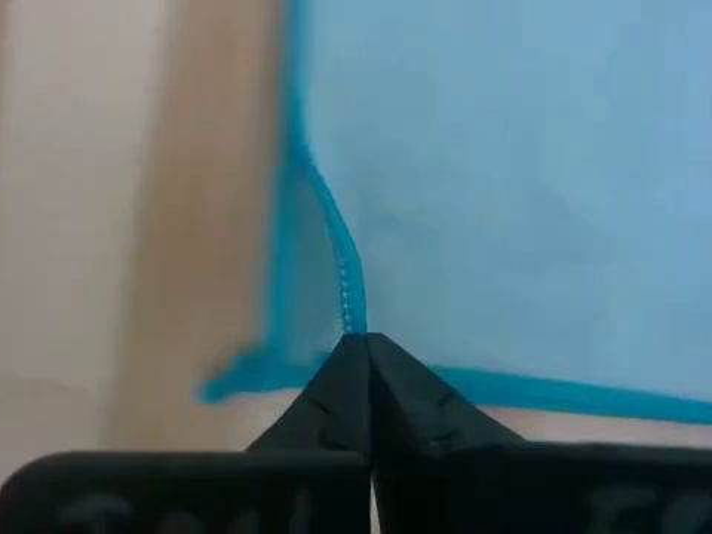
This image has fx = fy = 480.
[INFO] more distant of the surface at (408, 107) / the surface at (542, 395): the surface at (542, 395)
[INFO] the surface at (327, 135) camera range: 123 millimeters
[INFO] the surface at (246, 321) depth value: 129 millimeters
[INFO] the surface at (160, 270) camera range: 124 millimeters
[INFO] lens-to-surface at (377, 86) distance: 122 millimeters
